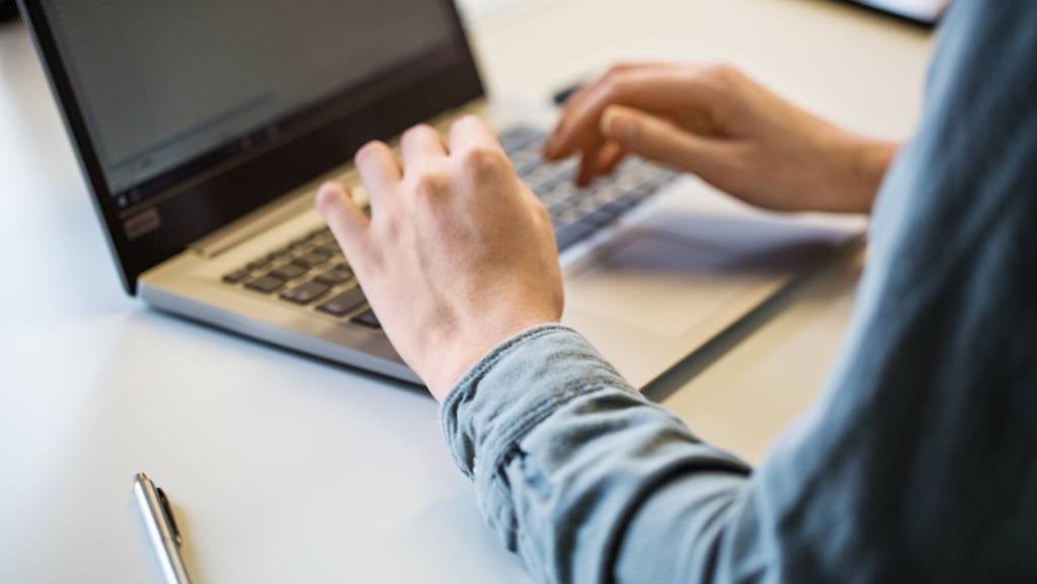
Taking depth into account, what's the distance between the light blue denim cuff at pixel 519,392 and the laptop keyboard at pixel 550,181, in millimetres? about 302 millimetres
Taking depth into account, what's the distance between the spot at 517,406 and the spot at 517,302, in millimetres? about 70 millimetres
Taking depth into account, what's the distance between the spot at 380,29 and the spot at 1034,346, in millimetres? about 530 millimetres
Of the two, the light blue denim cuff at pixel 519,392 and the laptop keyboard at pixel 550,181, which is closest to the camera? the light blue denim cuff
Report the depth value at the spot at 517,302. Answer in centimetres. about 74.5 centimetres
